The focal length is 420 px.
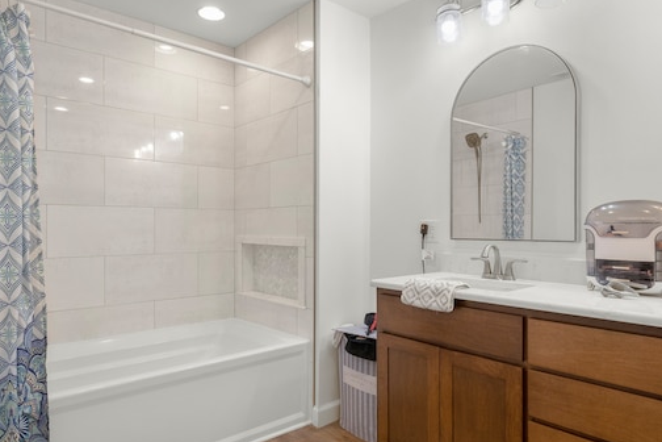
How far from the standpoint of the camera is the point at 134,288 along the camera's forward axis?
2.80 m

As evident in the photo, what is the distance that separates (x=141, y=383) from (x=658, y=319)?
206 centimetres

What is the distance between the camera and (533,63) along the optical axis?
2.14 m

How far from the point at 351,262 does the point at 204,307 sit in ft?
3.93

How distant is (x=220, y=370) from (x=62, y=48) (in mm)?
2143

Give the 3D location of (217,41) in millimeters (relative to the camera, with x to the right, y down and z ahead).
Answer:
(-873, -1361, 3276)

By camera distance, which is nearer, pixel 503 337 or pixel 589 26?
pixel 503 337

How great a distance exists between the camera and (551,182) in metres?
2.07

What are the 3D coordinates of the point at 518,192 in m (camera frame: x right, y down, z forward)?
(0.93, -0.14, 2.18)

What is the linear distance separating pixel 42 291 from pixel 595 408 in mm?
2187

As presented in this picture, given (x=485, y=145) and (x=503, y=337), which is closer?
(x=503, y=337)

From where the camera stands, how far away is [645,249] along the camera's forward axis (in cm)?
163

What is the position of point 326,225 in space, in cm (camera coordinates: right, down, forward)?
(-3, 3, 267)

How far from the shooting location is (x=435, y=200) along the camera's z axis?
2.53m

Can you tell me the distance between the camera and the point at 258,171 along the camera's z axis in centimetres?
313

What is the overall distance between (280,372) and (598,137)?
2.05 meters

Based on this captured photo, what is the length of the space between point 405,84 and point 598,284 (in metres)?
1.59

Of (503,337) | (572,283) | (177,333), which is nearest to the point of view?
(503,337)

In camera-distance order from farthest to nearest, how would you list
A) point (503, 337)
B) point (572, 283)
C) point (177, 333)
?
point (177, 333) > point (572, 283) > point (503, 337)

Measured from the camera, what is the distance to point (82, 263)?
2.58 m

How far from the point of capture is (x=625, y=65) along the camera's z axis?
1.88 metres

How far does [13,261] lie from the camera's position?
170 centimetres

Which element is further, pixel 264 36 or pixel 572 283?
pixel 264 36
